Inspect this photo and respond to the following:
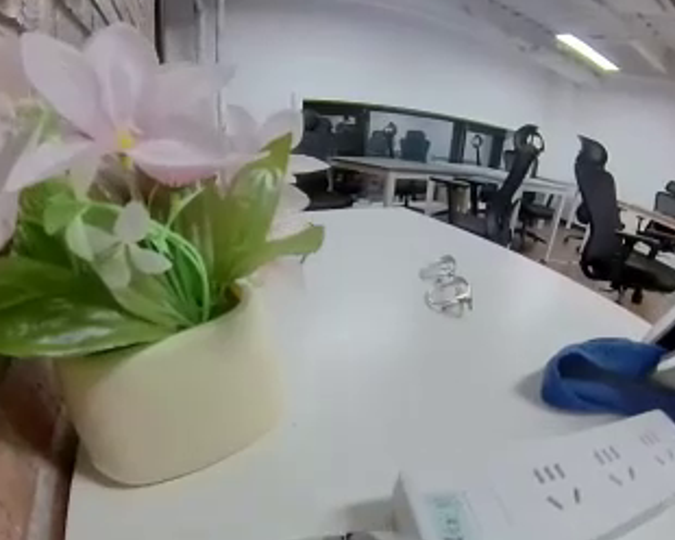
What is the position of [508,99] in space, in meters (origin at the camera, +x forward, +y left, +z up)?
(4.088, -2.187, 2.374)

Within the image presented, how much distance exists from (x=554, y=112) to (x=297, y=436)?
5626 millimetres

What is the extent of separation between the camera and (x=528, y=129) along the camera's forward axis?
6.086 ft

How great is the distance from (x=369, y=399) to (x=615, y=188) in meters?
2.451

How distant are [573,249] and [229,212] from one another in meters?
3.860

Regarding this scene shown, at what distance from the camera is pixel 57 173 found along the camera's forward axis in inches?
2.74

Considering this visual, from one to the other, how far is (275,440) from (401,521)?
0.086 meters

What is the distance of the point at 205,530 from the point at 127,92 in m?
0.175

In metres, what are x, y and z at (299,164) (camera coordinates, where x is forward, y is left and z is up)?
(0.198, 0.022, 0.063)

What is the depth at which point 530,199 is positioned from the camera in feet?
10.425

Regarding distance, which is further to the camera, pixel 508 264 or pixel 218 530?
pixel 508 264

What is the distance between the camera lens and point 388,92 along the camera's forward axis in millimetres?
3745

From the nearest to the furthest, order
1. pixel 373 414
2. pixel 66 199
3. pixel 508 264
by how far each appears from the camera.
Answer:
pixel 66 199, pixel 373 414, pixel 508 264

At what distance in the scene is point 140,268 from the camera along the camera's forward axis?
0.328ft

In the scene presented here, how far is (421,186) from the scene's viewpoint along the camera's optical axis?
331.4cm

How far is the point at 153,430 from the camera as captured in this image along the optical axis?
0.126 m

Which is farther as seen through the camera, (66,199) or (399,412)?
(399,412)

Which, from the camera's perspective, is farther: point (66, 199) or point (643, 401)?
point (643, 401)

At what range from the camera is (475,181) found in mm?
2481

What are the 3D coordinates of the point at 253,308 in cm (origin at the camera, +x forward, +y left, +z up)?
(16.4, 4.2, -1.8)

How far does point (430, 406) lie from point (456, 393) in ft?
0.084

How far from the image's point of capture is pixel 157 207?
0.131 metres

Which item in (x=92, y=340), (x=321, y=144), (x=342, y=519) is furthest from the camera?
(x=321, y=144)
